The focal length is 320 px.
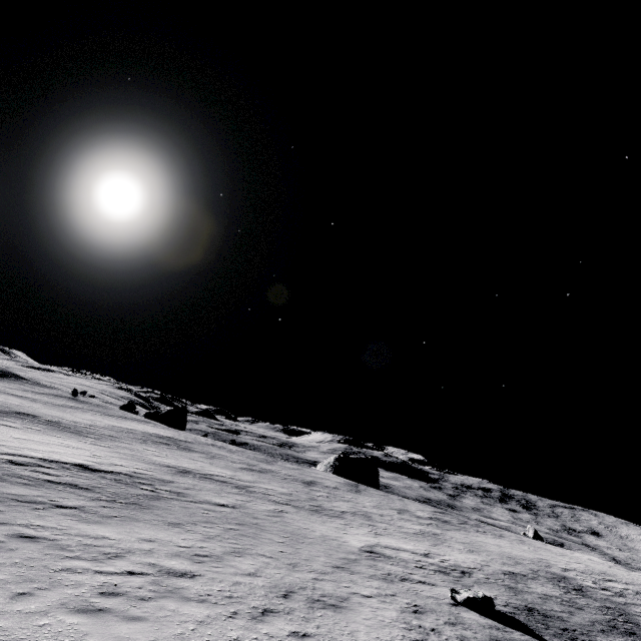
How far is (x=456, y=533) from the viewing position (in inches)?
1191

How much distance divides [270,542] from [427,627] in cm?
663

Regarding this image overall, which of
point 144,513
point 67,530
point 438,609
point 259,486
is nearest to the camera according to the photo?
point 67,530

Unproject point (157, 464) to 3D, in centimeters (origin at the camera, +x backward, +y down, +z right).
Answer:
(-2525, 1132, -1282)

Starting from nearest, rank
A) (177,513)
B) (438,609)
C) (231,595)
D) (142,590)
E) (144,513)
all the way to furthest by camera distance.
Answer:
(142,590), (231,595), (438,609), (144,513), (177,513)

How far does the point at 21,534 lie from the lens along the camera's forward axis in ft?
26.5

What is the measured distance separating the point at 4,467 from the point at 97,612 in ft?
40.4

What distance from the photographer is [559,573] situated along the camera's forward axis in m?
23.4

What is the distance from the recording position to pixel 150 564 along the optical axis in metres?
8.32

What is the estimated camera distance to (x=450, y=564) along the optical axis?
18.1 m

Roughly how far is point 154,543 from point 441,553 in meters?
18.5

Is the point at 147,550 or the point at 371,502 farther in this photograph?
the point at 371,502

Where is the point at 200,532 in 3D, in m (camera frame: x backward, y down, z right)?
(-12.08, 7.98, -4.51)

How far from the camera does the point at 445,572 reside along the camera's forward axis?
52.7ft

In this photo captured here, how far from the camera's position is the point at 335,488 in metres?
42.5

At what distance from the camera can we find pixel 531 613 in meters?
13.1

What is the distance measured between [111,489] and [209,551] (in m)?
7.38

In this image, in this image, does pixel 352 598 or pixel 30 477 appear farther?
pixel 30 477

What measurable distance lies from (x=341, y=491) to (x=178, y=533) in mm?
33942

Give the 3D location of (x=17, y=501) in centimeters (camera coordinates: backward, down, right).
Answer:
(-1023, 577, -967)

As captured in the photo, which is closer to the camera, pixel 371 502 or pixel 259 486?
pixel 259 486

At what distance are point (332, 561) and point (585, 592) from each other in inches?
729

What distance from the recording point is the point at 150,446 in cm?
3534
